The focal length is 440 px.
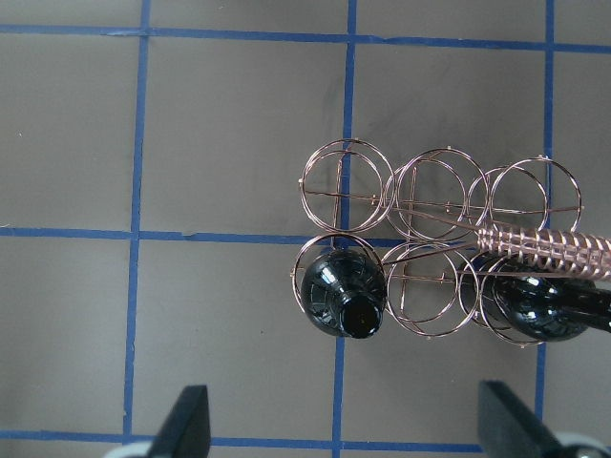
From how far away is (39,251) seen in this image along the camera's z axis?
0.515 metres

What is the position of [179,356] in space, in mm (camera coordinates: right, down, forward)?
(-154, 153, 517)

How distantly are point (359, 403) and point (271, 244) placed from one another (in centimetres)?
21.4

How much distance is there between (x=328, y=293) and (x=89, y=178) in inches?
13.49

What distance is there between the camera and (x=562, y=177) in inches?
20.60

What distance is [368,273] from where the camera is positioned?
35.8cm

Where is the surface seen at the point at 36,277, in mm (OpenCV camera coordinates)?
(-321, 60, 515)

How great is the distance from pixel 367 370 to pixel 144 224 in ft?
1.026

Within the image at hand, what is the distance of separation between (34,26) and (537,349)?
70.6cm

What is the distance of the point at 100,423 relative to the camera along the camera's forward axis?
515 mm

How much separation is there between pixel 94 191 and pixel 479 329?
0.482m

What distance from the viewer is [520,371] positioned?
0.522 metres

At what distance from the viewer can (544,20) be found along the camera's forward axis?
523mm

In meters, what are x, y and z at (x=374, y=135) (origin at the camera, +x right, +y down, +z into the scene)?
(0.075, -0.107, 0.521)

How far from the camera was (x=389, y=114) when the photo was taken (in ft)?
1.710

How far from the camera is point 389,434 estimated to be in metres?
0.520

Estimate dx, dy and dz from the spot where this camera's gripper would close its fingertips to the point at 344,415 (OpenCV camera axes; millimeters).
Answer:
(28, 164, 360)

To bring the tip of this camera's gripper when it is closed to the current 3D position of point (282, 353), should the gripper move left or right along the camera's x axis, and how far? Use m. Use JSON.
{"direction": "left", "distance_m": 0.045}

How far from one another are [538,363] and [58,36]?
2.249 ft

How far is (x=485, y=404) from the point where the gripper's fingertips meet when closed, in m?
0.049

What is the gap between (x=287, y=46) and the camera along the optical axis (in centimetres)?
51.9

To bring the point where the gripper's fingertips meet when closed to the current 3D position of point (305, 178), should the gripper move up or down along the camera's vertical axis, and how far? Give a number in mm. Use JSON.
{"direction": "up", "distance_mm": 116}
